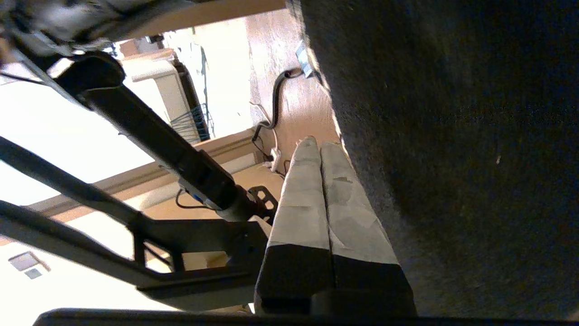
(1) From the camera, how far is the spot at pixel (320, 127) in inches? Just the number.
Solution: 40
